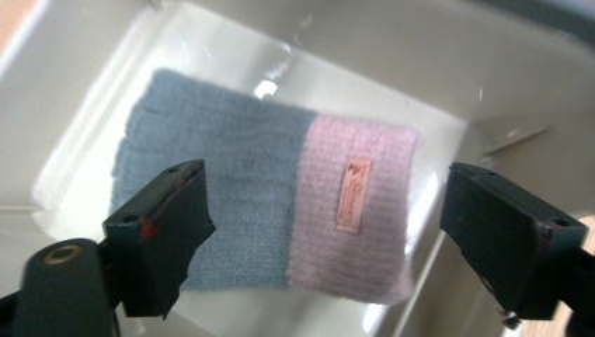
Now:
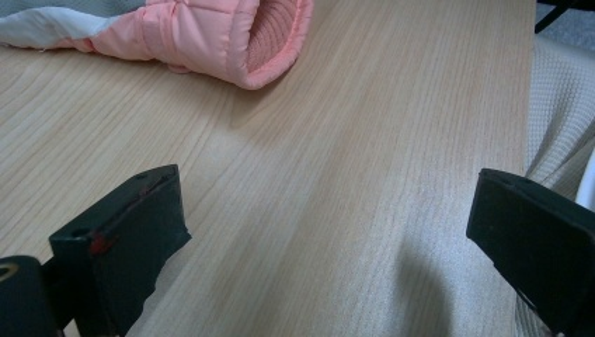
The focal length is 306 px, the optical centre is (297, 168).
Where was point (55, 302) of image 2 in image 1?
on the gripper
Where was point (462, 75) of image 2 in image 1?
out of view
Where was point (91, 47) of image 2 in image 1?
out of view
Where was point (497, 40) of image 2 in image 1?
out of view
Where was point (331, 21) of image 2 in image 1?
out of view
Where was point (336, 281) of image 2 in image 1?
out of view
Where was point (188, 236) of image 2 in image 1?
on the gripper
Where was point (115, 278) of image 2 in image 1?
on the gripper
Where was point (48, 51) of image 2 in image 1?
out of view
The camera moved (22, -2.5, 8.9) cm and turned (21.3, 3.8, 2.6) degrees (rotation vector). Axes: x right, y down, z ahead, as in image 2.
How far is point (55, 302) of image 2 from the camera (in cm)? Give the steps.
In image 1: it moves with the camera, so can't triangulate
Estimated depth: about 5.6 cm
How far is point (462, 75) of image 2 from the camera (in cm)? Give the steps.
In image 1: out of view, so can't triangulate
Estimated depth: about 16.0 cm
